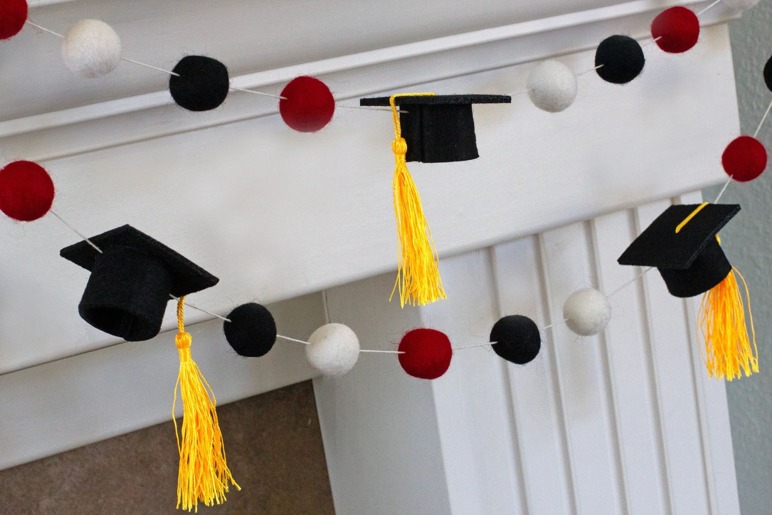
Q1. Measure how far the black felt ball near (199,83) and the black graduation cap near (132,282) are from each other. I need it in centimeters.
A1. 8.5

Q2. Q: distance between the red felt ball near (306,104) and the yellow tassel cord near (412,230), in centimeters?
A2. 7.8

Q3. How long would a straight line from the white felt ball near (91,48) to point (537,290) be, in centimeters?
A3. 28.7

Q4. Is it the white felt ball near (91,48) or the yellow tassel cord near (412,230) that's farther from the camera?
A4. yellow tassel cord

